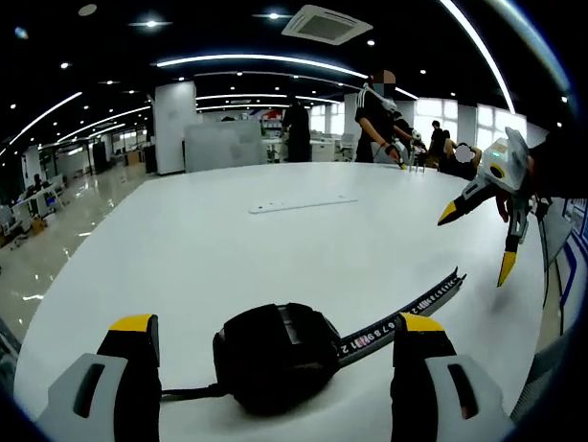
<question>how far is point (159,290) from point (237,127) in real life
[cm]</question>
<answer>98 centimeters.</answer>
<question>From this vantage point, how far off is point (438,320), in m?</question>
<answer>0.18 meters.</answer>
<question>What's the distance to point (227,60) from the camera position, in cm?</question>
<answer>315 centimeters.</answer>
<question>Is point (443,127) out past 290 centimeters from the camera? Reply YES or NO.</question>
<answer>YES.</answer>
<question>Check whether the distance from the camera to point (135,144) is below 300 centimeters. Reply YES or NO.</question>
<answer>NO.</answer>
